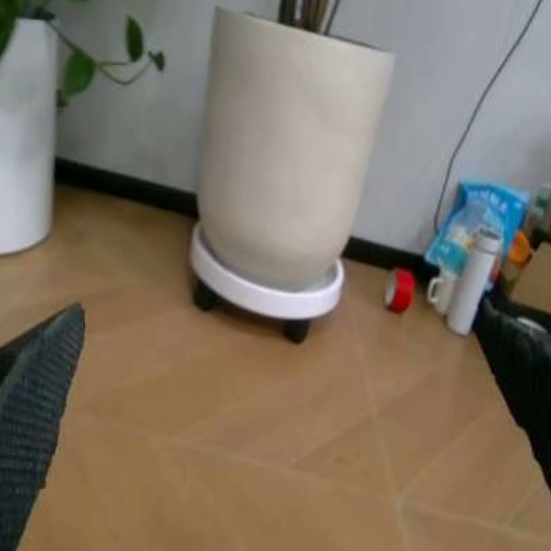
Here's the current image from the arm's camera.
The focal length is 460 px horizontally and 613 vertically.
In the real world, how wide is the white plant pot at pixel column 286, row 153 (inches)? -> 14.3 inches.
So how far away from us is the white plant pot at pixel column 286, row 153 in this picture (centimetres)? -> 94.1 centimetres.
